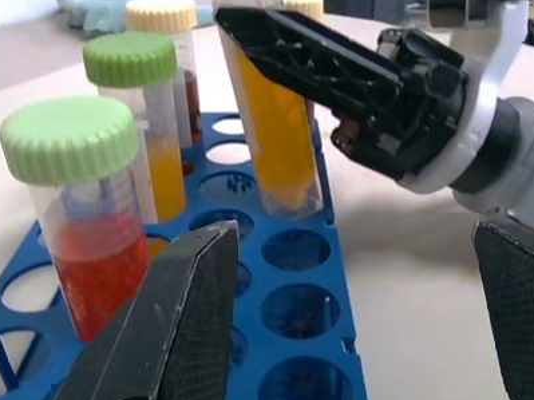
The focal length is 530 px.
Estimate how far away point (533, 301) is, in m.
0.08
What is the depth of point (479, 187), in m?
0.25
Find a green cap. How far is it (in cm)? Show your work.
Position in the image: (62, 141)
Edge pixels: (3, 150), (135, 130)
Size in pixels = sqrt((135 - 3)**2 + (150 - 130)**2) = 134 px
Real size ~ 3.3 cm
Depth = focal length * real size / size in pixels = 530 * 3.3 / 134 = 13.1 cm
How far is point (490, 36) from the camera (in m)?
0.22
